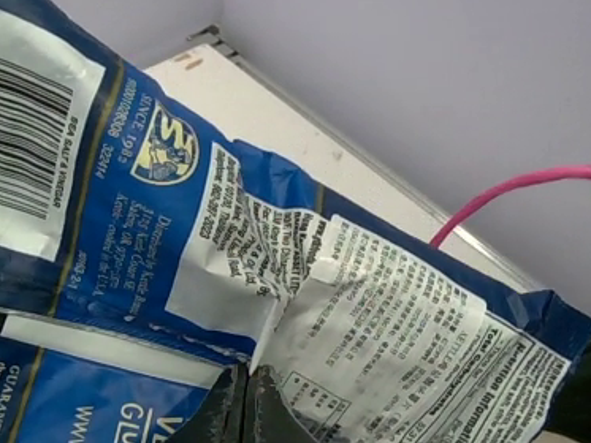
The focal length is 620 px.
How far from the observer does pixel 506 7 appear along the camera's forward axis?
0.62 metres

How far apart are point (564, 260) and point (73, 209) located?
679 mm

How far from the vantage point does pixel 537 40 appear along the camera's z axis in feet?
2.02

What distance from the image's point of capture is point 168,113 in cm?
13.2

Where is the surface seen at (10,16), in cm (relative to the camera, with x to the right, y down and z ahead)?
(-5.1, -3.7, 11.3)

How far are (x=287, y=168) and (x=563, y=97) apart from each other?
21.67 inches

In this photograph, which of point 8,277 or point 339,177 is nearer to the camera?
point 8,277

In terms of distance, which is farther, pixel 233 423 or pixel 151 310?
pixel 151 310

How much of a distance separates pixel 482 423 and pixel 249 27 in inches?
30.31

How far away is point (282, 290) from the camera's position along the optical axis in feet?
0.45

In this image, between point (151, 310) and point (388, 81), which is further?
point (388, 81)

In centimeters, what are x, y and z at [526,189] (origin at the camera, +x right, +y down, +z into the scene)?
(25.7, -3.5, 69.5)

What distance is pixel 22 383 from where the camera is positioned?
0.394ft

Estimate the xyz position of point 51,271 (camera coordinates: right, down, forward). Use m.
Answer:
(-0.048, 0.010, 0.121)

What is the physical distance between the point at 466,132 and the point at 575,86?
0.430 feet

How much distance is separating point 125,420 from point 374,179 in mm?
630

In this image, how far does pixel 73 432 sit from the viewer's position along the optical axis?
0.12 m

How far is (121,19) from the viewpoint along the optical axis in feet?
2.45

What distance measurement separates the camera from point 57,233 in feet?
0.40

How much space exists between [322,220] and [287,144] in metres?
0.60

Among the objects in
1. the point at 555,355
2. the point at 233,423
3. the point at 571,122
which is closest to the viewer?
the point at 233,423

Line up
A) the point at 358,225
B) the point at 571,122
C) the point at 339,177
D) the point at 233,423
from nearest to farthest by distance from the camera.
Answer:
the point at 233,423
the point at 358,225
the point at 571,122
the point at 339,177

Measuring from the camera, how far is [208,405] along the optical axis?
4.40 inches
